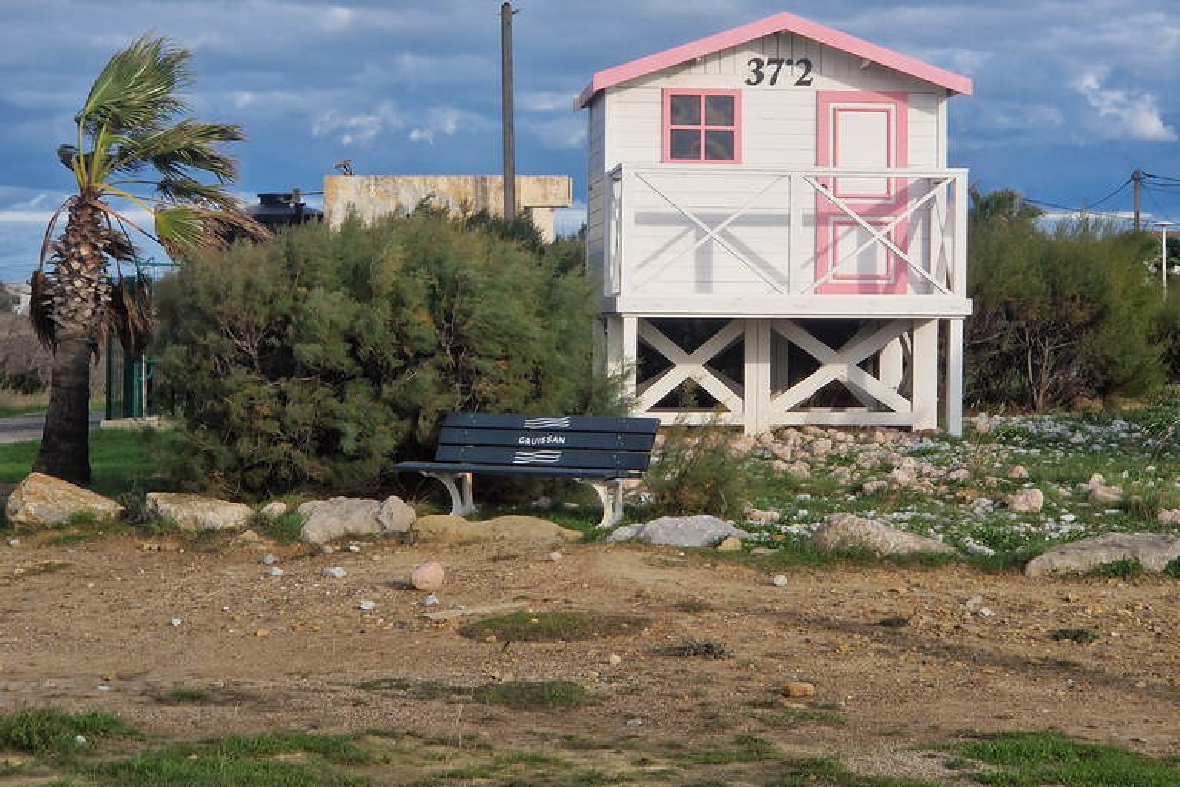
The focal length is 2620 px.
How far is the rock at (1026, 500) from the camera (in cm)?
2006.2
